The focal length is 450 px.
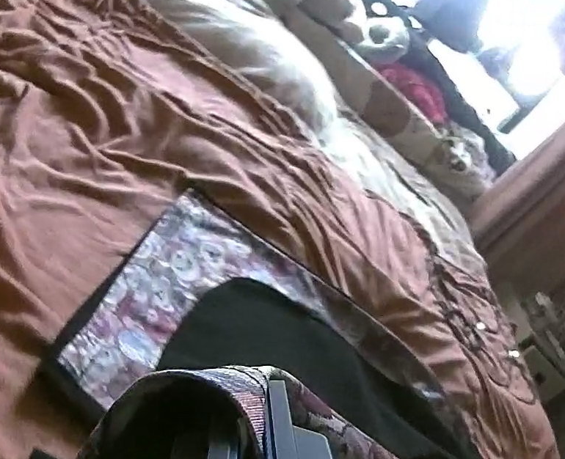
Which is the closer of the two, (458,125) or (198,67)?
(198,67)

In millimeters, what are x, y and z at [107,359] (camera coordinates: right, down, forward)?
(-115, 85, 271)

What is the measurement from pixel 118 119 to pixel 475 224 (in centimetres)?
149.7

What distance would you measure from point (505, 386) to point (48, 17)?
976mm

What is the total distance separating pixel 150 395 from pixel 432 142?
169.2 centimetres

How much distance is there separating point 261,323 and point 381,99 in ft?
4.35

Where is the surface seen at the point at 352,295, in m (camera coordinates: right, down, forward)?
(0.091, 0.084, 0.574)

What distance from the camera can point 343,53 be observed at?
1483 millimetres

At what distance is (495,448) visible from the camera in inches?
23.02

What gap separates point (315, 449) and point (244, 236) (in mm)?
427

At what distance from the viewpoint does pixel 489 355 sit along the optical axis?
768 millimetres

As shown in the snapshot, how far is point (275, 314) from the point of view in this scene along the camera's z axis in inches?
17.74

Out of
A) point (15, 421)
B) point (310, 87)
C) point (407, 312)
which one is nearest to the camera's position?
point (15, 421)

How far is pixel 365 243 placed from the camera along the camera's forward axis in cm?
72.2

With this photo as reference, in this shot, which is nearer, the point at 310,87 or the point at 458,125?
the point at 310,87

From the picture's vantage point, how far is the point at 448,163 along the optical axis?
1646 millimetres

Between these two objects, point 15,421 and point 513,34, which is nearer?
point 15,421

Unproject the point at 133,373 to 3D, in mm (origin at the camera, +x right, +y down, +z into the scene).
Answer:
(-99, 96, 278)

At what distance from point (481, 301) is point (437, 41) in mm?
1419

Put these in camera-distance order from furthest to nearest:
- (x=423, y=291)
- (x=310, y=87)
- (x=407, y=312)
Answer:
(x=310, y=87)
(x=423, y=291)
(x=407, y=312)

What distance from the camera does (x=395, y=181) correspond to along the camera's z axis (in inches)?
48.94

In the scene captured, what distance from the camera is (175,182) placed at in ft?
1.64

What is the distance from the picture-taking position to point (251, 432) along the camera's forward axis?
92mm
